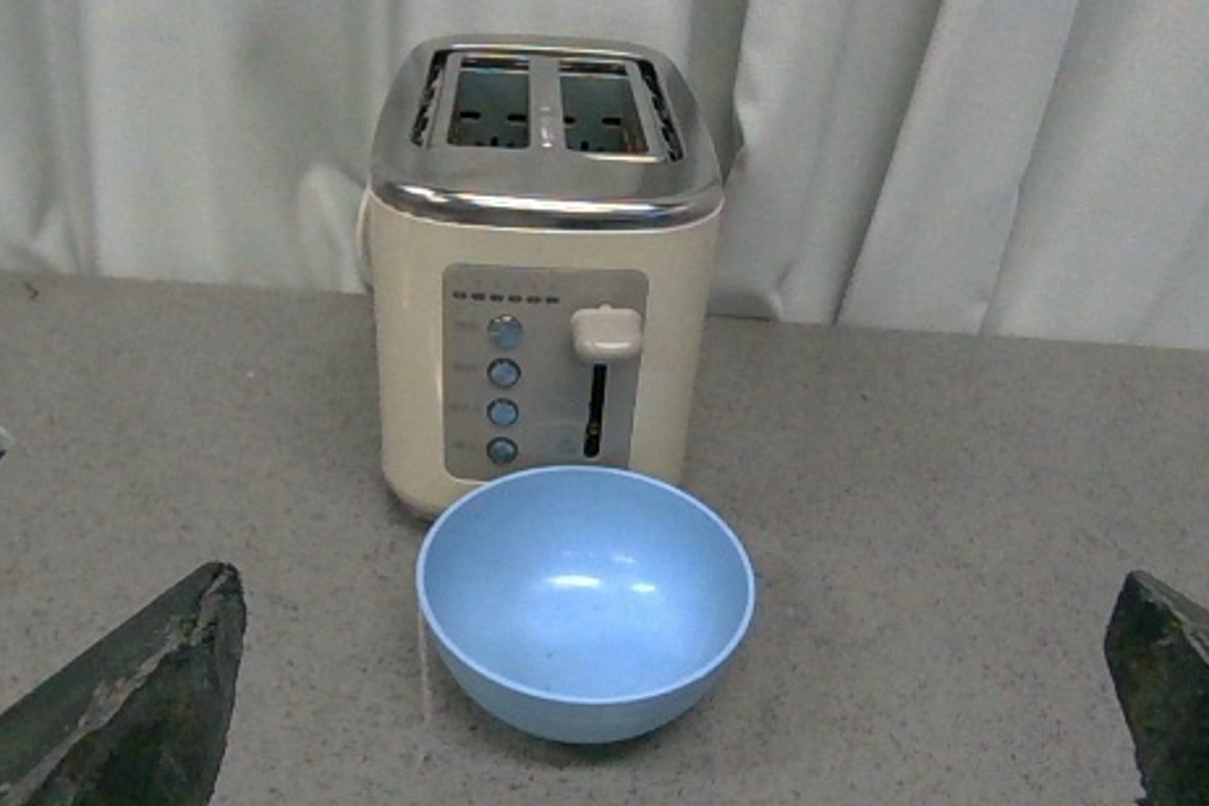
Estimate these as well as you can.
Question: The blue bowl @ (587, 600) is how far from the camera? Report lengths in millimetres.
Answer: 477 millimetres from the camera.

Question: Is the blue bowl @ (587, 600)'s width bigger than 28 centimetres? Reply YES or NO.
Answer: NO

